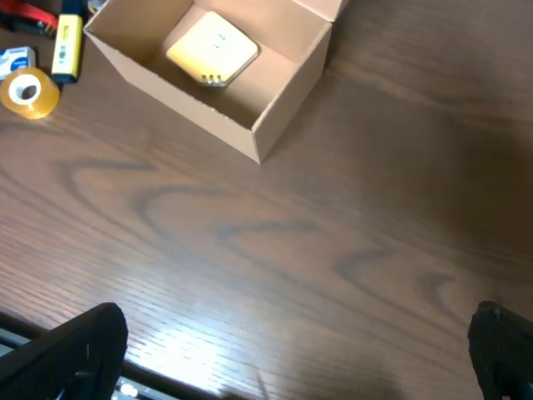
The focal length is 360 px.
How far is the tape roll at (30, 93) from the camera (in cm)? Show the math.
True size: about 5.5 cm
Opposite edges: (16, 113), (43, 72)
Apparent size = sqrt((43 - 16)^2 + (113 - 72)^2) = 49 px
Distance from the camera = focal length * true size / apparent size = 360 * 5.5 / 49 = 40.4 cm
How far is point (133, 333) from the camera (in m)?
0.376
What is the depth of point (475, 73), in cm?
44.0
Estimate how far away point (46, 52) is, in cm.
43.1
